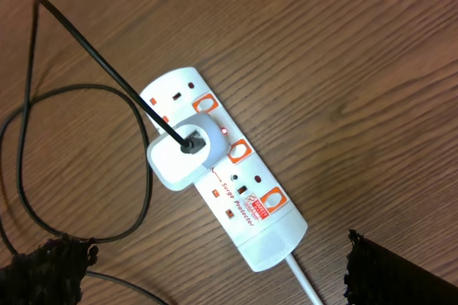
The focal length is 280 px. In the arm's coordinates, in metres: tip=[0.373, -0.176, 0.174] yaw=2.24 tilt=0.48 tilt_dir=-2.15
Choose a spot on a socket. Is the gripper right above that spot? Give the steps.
Socket: at (242, 196)
Spot straight below the gripper: (247, 193)
Gap right in the picture ~ -0.005 m
Gap up in the picture ~ -0.003 m
Picture right, in the arm's axes = (cos(yaw), sin(yaw)) = (cos(2.24), sin(2.24)) = (-0.620, 0.784)
Picture up, in the arm's axes = (-sin(yaw), cos(yaw)) = (-0.784, -0.620)
Move = gap right * picture right + gap up * picture up = -0.005 * (-0.620, 0.784) + (-0.003) * (-0.784, -0.620) = (0.005, -0.002) m
New position = tip + move = (0.373, -0.176) + (0.005, -0.002) = (0.378, -0.178) m
Distance to move = sqrt(0.005**2 + (-0.002)**2) = 0.005 m
Lined up (within 0.02 m)? 0.005 < 0.02, so yes
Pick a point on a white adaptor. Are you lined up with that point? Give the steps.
White adaptor: at (181, 158)
Spot straight below the gripper: (247, 193)
Gap right in the picture ~ -0.052 m
Gap up in the picture ~ 0.031 m
Picture right, in the arm's axes = (cos(yaw), sin(yaw)) = (cos(2.24), sin(2.24)) = (-0.620, 0.784)
Picture up, in the arm's axes = (-sin(yaw), cos(yaw)) = (-0.784, -0.620)
Move = gap right * picture right + gap up * picture up = -0.052 * (-0.620, 0.784) + 0.031 * (-0.784, -0.620) = (0.008, -0.060) m
New position = tip + move = (0.373, -0.176) + (0.008, -0.060) = (0.381, -0.236) m
Distance to move = sqrt(0.008**2 + (-0.060)**2) = 0.061 m
Lined up (within 0.02 m)? 0.061 >= 0.02, so no
